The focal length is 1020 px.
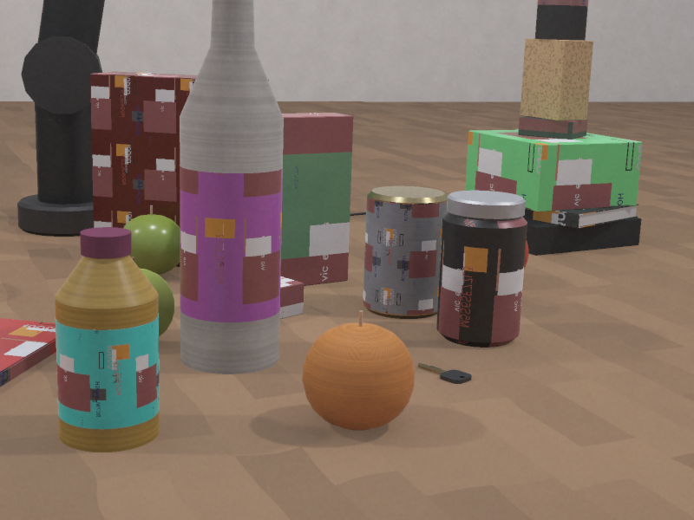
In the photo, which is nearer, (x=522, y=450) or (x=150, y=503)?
(x=150, y=503)

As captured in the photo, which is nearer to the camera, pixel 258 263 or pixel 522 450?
pixel 522 450

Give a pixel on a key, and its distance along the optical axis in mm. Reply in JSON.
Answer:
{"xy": [448, 374], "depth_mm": 765}

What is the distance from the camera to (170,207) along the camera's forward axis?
3.504 feet

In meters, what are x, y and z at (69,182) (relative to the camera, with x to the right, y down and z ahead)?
(-0.329, -0.092, 1.217)

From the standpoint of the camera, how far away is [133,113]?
41.50 inches

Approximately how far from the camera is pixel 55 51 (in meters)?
1.17

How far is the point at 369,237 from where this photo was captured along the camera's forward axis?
91.8 centimetres

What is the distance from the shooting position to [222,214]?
0.73 m

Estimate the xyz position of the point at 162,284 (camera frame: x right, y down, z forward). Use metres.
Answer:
(-0.146, 0.020, 0.810)

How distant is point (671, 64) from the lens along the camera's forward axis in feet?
13.11

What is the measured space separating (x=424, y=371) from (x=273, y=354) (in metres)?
0.12

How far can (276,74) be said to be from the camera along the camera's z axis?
3.34 m

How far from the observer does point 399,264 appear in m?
0.90

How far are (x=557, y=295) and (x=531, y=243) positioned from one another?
0.19m

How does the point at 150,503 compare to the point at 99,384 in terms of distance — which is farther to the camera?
the point at 99,384

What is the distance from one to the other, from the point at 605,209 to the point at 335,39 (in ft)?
7.56

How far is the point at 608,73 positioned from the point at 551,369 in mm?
3295
